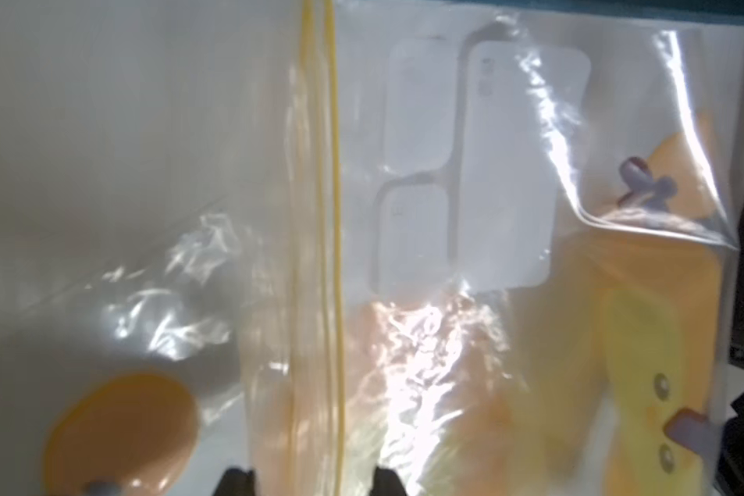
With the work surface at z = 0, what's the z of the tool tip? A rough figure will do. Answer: ~22mm
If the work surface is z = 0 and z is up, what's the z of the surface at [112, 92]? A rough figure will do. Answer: ~0mm
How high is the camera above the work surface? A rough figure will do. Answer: ~84mm
